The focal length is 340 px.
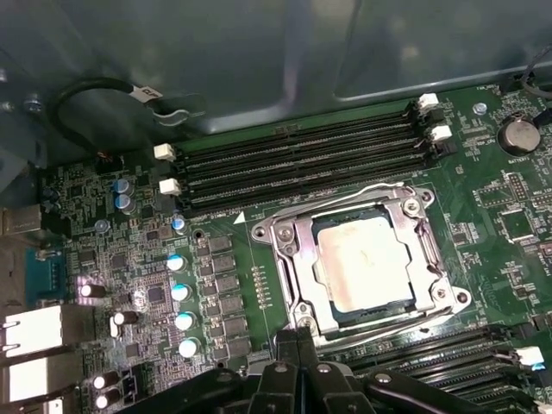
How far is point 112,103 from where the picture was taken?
0.513ft

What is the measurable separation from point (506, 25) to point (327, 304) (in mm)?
162

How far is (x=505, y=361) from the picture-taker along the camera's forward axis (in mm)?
159

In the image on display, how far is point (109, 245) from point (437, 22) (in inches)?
7.60

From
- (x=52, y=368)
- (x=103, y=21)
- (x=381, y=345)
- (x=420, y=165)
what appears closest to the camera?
(x=103, y=21)

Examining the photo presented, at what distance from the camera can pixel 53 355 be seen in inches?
5.61

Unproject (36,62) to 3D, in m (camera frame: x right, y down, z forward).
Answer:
(-0.089, -0.055, 0.127)

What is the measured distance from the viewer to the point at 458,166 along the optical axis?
196 millimetres

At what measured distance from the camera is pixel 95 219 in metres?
0.183

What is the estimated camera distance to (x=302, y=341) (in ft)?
0.451

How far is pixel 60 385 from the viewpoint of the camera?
0.144m

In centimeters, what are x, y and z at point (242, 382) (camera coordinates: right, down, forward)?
(-1.0, 5.3, 10.5)

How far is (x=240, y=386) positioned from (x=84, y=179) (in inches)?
5.80

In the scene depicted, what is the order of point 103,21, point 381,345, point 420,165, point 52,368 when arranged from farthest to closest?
point 420,165 > point 381,345 > point 52,368 > point 103,21

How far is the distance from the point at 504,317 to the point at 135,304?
7.39 inches

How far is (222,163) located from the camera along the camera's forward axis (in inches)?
7.43

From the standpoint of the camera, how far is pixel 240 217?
185 millimetres

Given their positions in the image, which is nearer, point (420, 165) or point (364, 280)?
point (364, 280)

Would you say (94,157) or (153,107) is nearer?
(153,107)

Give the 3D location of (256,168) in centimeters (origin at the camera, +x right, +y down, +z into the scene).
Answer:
(-1.0, -2.3, 19.2)

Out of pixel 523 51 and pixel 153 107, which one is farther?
pixel 523 51

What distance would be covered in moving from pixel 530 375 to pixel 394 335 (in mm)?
59

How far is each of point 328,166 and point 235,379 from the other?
124 mm
